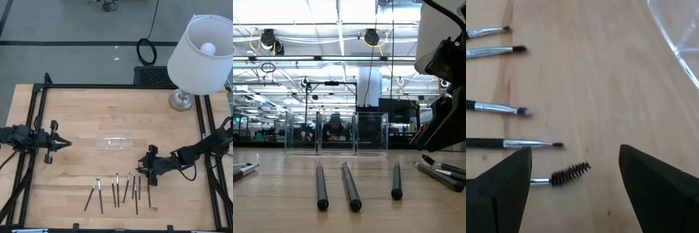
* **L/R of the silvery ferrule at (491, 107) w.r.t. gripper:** Left
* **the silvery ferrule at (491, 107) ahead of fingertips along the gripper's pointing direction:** 4.0cm
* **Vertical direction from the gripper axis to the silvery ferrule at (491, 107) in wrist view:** Up
